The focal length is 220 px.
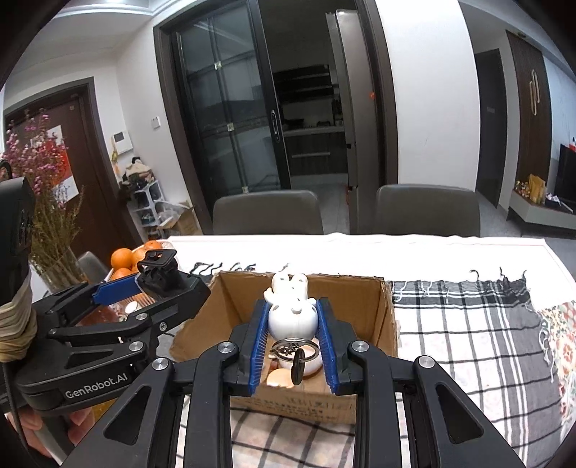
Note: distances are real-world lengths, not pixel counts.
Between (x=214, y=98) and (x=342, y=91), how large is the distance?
89.2 cm

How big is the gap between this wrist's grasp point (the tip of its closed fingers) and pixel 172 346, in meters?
0.168

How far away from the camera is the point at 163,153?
1.467 meters

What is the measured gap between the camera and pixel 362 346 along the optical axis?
0.077 m

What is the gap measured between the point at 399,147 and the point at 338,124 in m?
2.280

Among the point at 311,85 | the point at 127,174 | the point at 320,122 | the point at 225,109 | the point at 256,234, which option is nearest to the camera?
the point at 256,234

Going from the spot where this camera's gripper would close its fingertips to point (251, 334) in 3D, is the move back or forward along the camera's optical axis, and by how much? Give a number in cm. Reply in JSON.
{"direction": "back", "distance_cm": 4.1}

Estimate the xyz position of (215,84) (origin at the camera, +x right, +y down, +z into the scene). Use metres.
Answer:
(-0.534, -1.144, 1.181)

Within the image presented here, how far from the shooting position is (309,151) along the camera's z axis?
3.099 metres

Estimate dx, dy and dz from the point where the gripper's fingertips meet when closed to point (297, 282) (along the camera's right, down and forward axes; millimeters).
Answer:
(3, -15, 6)

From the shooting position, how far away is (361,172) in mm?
1478

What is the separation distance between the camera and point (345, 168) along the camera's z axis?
3.090 metres

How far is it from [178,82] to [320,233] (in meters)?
1.643

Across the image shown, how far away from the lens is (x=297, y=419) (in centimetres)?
24.3

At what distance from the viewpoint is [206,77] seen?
1151 mm

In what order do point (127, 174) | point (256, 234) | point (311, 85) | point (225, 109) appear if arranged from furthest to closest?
point (311, 85)
point (127, 174)
point (225, 109)
point (256, 234)

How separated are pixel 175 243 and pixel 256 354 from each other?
2.570 feet

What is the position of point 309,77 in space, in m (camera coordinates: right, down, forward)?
(0.253, -2.465, 2.525)

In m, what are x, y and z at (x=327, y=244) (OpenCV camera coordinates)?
(0.094, -0.007, 0.580)

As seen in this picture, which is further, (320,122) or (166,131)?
(320,122)

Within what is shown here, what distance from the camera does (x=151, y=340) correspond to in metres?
0.083

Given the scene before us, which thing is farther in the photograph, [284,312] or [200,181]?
[200,181]

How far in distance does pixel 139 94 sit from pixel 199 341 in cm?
199.7

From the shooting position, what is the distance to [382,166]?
4.381ft

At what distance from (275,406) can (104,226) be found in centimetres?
199.2

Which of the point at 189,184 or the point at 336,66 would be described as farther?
the point at 189,184

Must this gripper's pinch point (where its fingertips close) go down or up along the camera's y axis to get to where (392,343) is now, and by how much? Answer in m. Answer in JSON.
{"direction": "down", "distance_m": 0.051}
